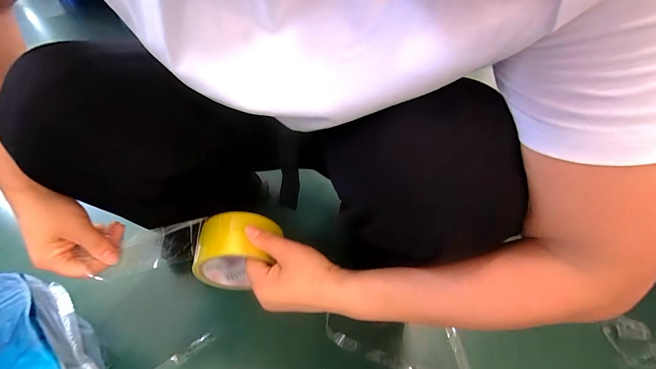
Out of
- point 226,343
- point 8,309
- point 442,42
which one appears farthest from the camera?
point 226,343

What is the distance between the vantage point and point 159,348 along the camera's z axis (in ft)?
2.092

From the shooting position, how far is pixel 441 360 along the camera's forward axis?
1.613 ft

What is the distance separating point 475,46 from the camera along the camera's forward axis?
0.174m

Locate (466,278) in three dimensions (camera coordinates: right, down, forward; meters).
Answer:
(0.107, 0.072, 0.240)

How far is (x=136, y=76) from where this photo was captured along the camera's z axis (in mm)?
308

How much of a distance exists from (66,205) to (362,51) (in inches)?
13.41

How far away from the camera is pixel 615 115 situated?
0.163 meters

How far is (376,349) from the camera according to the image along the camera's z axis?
0.500 meters

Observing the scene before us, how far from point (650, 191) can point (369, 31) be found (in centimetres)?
21.5

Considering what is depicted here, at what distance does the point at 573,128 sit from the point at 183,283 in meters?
0.772

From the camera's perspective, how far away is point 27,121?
267mm

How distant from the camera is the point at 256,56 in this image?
252 mm

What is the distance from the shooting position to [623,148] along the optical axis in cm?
16.8

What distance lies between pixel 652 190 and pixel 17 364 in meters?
0.538

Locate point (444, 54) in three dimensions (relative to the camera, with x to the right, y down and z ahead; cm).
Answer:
(6.8, -7.6, 18.3)

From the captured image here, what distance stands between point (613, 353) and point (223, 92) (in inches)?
27.46

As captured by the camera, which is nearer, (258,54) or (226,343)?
(258,54)

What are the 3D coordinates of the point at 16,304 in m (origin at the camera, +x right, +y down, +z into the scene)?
(-0.331, 0.128, 0.331)

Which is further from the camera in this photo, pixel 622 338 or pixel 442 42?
pixel 622 338

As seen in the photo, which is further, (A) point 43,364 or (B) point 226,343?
(B) point 226,343

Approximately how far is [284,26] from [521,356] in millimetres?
586

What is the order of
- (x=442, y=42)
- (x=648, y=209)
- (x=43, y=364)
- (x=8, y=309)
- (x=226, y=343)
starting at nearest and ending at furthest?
(x=442, y=42), (x=648, y=209), (x=43, y=364), (x=8, y=309), (x=226, y=343)
